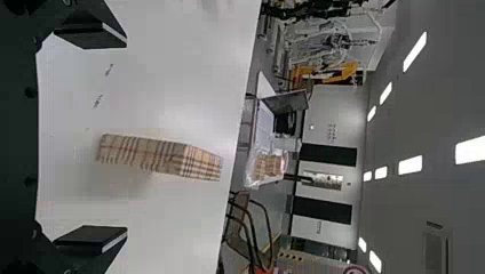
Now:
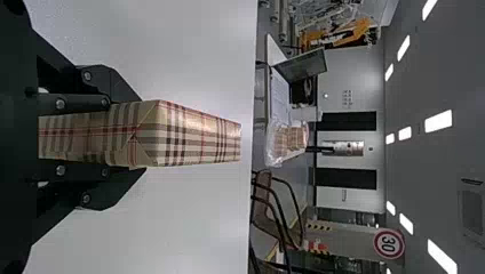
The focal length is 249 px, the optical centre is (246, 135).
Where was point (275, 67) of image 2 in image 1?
[262, 100]
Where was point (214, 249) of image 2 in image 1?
[193, 244]
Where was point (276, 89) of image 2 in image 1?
[261, 119]
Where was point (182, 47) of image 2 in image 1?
[192, 91]
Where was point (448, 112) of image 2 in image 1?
[420, 157]
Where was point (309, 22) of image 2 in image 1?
[302, 58]
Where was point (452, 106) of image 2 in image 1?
[423, 152]
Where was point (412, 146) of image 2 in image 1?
[386, 186]
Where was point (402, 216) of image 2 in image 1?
[372, 253]
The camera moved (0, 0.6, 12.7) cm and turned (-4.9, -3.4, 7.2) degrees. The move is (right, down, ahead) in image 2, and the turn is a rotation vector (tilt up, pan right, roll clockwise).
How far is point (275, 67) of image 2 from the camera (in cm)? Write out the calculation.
Match in image 1: (262, 100)
Lens distortion: small
Corrected for the turn = (262, 100) rotated by (4.9, 3.4, -7.2) degrees = (271, 75)
Shift in y = 75 − 67 = 8 px, too small to triangulate
Depth ≈ 113.8 cm
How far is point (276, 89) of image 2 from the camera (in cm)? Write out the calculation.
Match in image 1: (261, 119)
Lens distortion: small
Corrected for the turn = (261, 119) rotated by (4.9, 3.4, -7.2) degrees = (273, 95)
Shift in y = 95 − 89 = 6 px, too small to triangulate
Depth ≈ 116.5 cm
